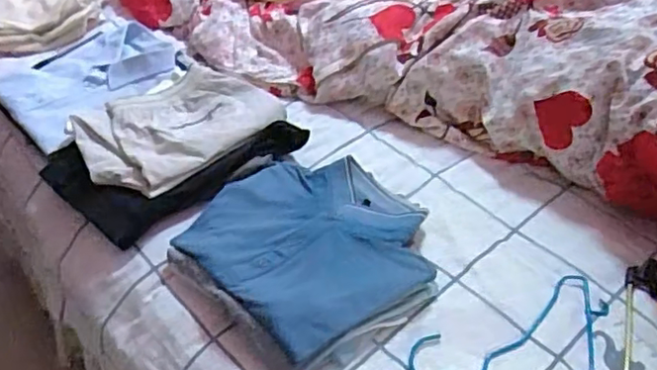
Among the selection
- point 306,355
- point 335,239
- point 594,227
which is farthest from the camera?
point 594,227

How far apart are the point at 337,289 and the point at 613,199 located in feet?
1.459

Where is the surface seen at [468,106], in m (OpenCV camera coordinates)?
(0.236, -0.133, 1.052)

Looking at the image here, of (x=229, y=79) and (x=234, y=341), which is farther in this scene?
(x=229, y=79)

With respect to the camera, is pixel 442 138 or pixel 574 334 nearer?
pixel 574 334

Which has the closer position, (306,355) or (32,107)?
(306,355)

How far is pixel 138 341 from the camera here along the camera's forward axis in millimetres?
802

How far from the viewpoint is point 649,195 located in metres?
0.853

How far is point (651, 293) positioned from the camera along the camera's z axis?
81.9cm

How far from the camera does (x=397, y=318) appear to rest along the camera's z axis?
2.522 ft

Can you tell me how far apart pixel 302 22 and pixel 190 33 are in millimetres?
258

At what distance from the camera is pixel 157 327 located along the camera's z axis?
31.66 inches

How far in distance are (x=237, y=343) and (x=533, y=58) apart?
2.053ft

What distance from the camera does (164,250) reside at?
0.871 metres

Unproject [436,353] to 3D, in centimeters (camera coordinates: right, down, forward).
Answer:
(12.8, 19.9, 73.7)

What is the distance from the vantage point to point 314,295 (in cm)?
76.5

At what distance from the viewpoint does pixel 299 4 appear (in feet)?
4.149

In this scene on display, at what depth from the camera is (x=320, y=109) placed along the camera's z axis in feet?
3.770

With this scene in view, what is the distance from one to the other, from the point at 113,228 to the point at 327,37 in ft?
1.685

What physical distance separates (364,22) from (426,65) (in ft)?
0.505

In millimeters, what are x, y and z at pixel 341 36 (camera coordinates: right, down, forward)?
(24, -268, 1121)

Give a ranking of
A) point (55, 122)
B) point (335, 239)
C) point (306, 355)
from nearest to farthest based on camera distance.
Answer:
point (306, 355)
point (335, 239)
point (55, 122)

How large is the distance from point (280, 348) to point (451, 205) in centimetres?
36.5
